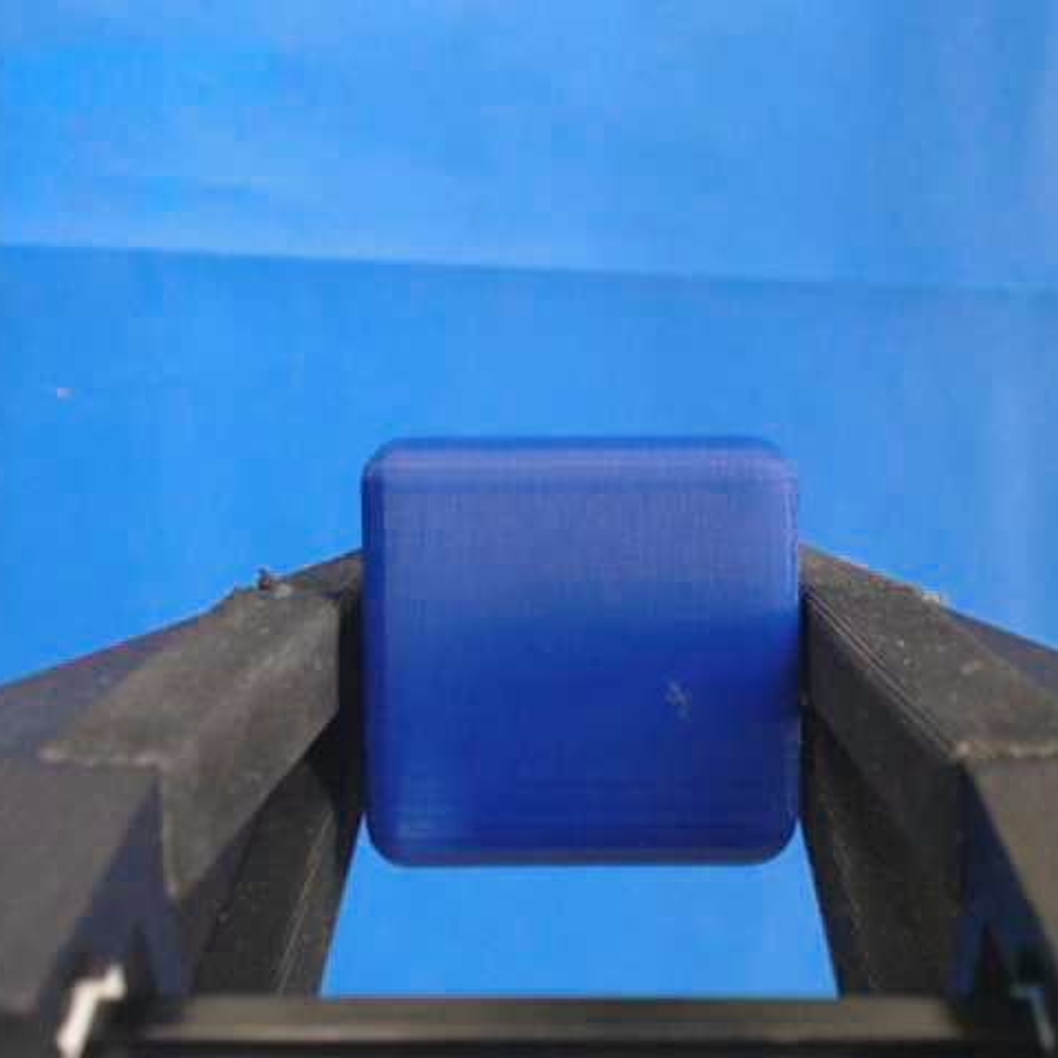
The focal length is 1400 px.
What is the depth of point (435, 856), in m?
0.136
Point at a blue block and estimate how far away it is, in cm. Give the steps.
Location: (578, 651)
Opposite edges: (364, 652), (796, 652)
Size in pixels = 796 - 364 = 432 px
Physical size ~ 4.2 cm
Depth = focal length * physical size / size in pixels = 1400 * 4.2 / 432 = 13.6 cm
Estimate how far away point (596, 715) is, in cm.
13.7
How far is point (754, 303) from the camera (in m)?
0.375
